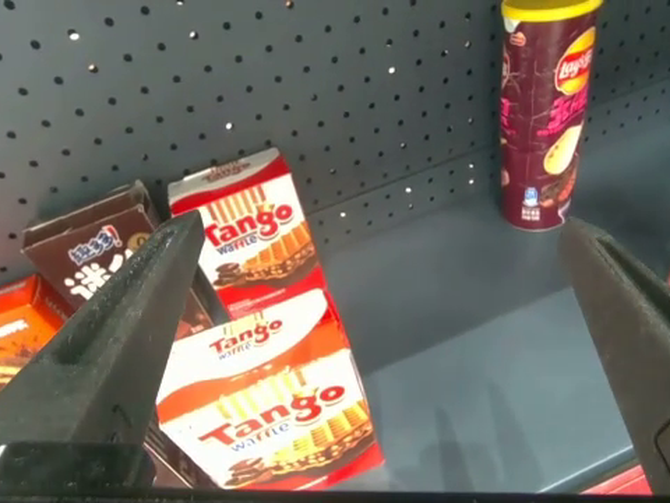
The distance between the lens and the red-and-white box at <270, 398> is 228 millimeters.
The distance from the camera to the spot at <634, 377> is 91 millimeters.
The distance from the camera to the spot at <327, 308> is 242 millimeters.
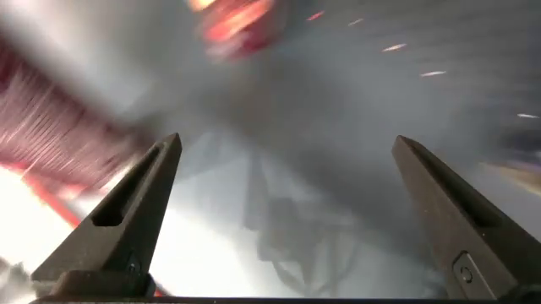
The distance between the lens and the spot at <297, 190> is 274 millimeters.
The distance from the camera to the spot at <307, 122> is 303 millimeters.
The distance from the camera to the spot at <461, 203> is 85 millimeters.
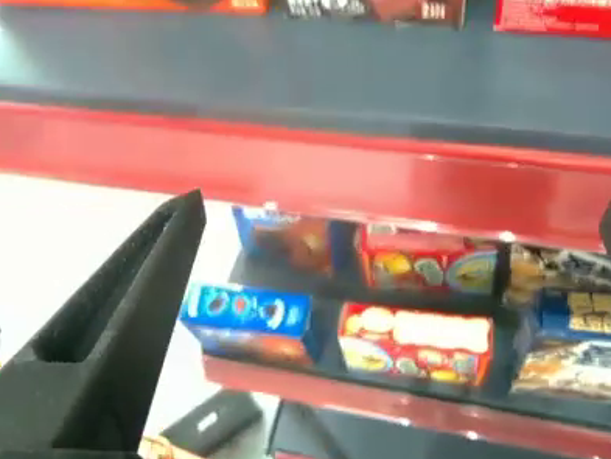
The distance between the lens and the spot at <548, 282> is 491 millimeters.
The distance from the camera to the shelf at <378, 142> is 215 millimeters.
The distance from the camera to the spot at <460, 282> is 561 millimeters.
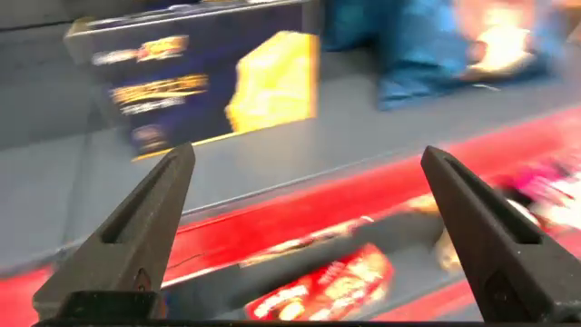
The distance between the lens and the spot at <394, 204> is 264 millimeters.
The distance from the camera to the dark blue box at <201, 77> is 243 millimeters.
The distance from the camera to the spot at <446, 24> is 266 millimeters.
